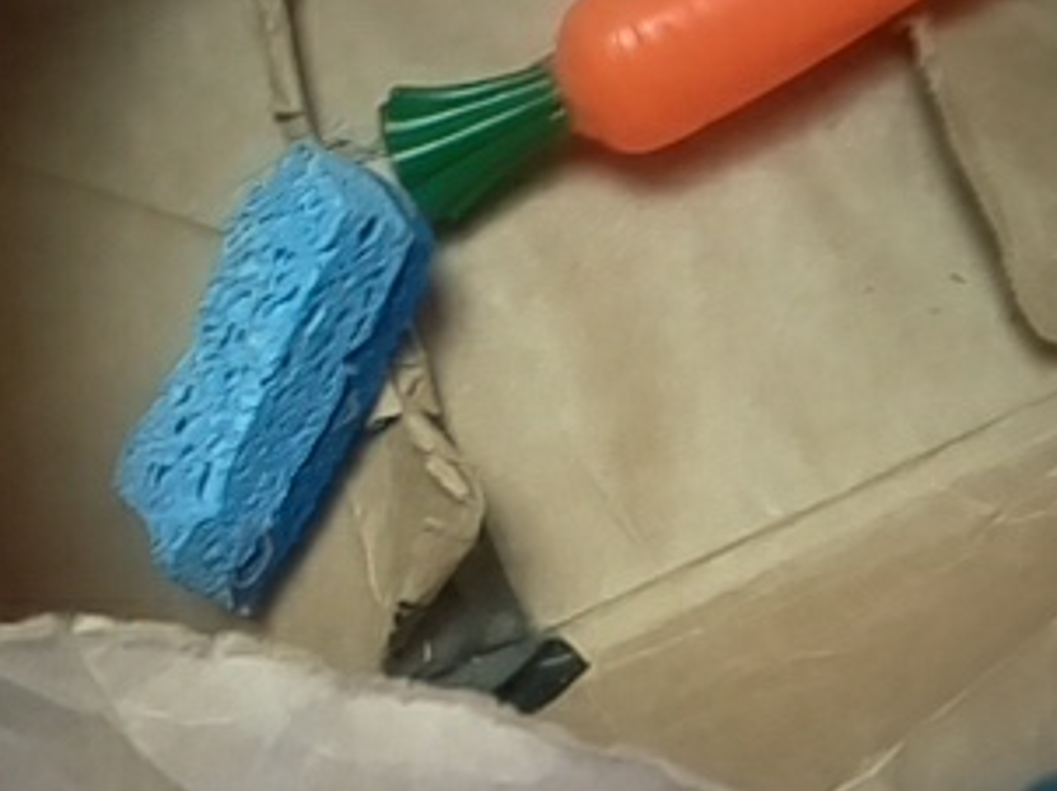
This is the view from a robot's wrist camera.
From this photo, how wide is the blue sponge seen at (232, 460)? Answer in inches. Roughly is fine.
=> 1
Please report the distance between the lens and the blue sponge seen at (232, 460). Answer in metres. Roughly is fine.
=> 0.17
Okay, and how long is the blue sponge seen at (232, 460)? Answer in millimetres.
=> 69
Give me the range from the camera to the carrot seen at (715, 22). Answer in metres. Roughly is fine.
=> 0.18
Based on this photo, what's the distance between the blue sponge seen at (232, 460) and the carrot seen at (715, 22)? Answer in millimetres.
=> 102
